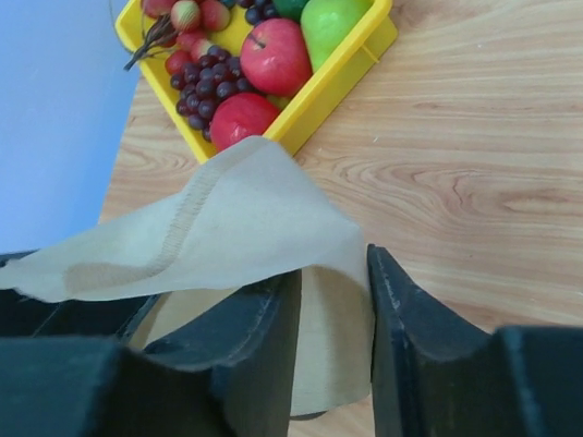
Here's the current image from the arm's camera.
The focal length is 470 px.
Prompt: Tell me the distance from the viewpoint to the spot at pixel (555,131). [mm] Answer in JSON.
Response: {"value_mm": 350}

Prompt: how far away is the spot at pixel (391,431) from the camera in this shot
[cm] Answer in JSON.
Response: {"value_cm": 7.7}

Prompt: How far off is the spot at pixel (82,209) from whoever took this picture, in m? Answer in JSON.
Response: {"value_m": 0.726}

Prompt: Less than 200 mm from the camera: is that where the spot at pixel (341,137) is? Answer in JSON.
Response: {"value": false}

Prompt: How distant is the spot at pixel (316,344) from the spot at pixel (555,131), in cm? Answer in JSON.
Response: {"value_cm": 30.6}

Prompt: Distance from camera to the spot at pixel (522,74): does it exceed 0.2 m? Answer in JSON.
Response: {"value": true}

